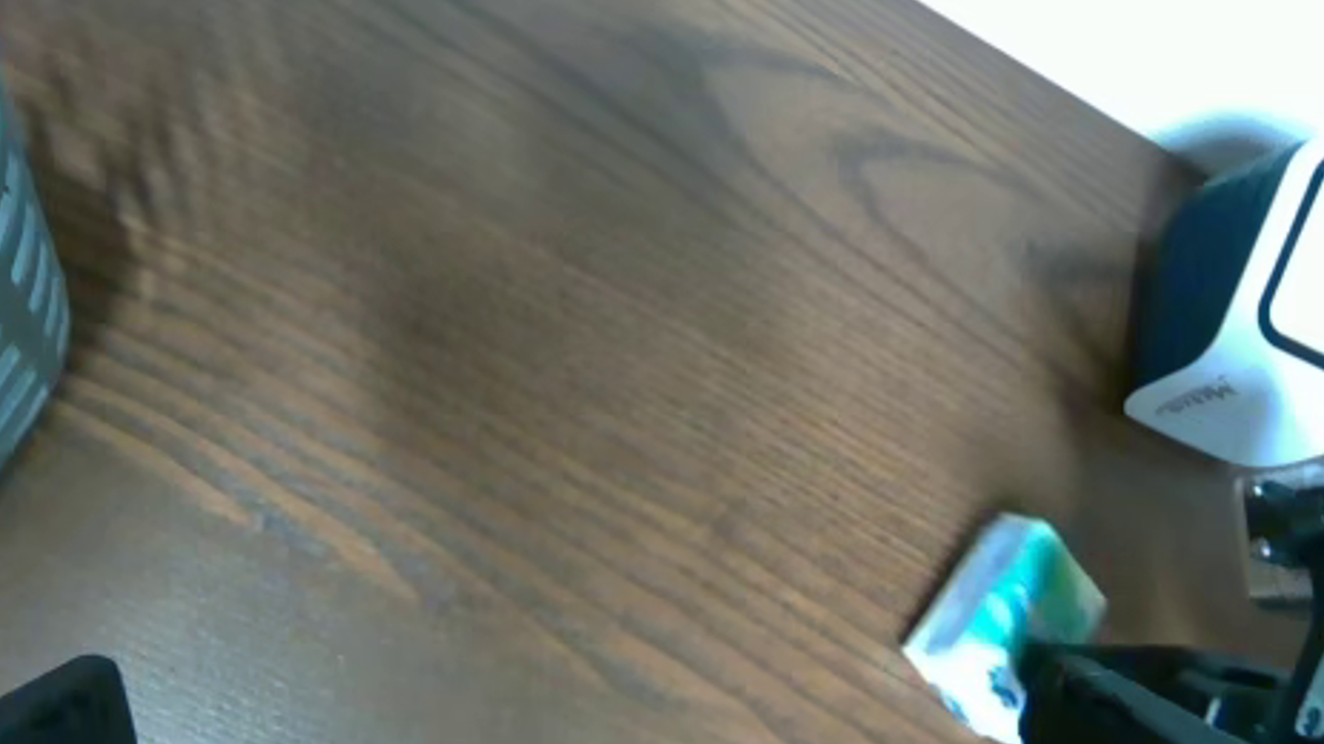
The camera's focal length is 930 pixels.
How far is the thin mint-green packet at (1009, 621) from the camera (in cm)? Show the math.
Real span ≈ 8.0 cm
Opposite edges: (952, 709), (1063, 542)
Span in the image = √((1063 − 952)² + (709 − 542)²) = 201 px
Depth = focal length × real span ÷ span in the image = 930 × 8.0 ÷ 201 = 37.0 cm
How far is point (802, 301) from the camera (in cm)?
39.3
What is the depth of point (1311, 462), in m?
0.45
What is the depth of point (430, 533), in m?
0.33
